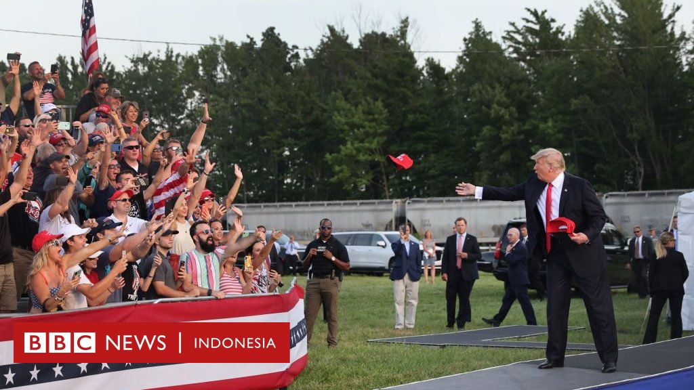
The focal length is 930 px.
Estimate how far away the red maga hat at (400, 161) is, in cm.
1284.4
